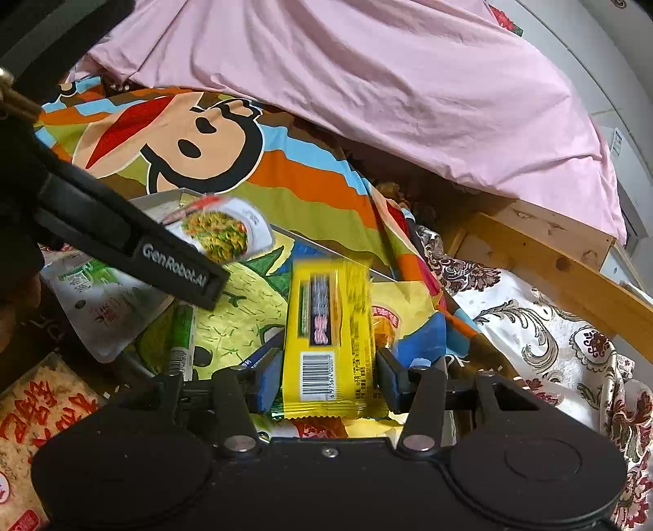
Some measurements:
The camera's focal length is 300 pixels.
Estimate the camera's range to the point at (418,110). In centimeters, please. 54.9
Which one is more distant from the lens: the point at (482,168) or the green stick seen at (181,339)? point at (482,168)
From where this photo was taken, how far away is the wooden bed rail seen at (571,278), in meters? 0.351
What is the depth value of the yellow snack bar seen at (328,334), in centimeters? 14.4
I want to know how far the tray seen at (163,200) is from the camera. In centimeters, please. 33.5
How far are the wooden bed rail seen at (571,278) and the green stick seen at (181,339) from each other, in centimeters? 49.0
